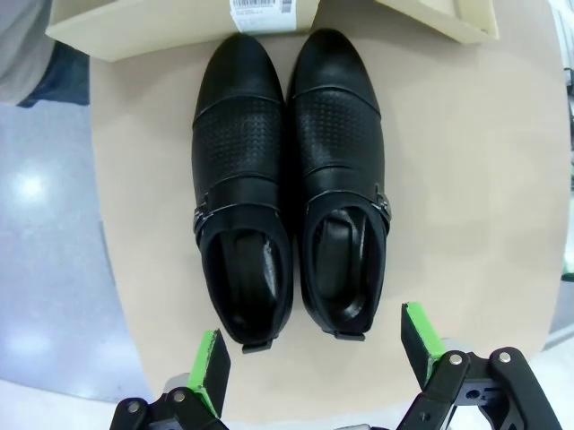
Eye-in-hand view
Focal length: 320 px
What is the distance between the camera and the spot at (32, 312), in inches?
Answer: roughly 48.9 inches
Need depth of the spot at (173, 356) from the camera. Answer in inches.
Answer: roughly 14.1 inches
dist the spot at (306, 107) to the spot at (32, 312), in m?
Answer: roughly 1.741 metres
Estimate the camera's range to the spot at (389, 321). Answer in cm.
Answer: roughly 36.0 centimetres
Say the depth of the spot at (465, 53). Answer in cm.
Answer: roughly 28.7 centimetres
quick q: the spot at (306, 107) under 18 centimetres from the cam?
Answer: no
